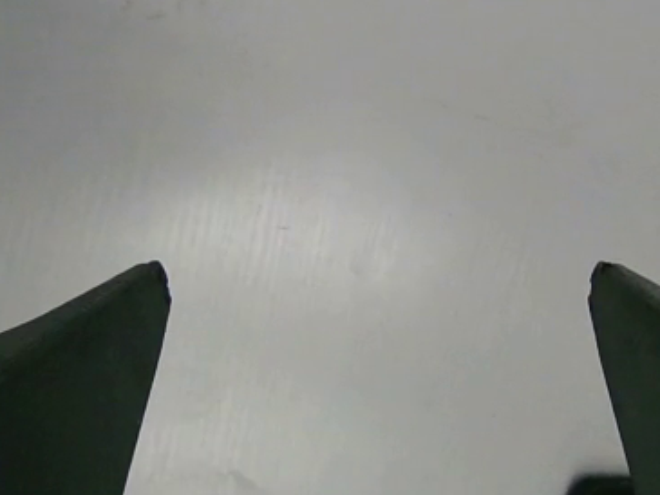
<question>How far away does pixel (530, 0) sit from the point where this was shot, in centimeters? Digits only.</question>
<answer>37.8</answer>
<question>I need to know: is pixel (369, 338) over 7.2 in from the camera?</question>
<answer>Yes.</answer>
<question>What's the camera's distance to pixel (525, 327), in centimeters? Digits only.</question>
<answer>42.0</answer>
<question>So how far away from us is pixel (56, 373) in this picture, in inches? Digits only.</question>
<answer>4.1</answer>
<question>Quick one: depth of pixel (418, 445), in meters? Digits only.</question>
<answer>0.413</answer>
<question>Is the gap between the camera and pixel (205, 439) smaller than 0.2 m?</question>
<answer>No.</answer>
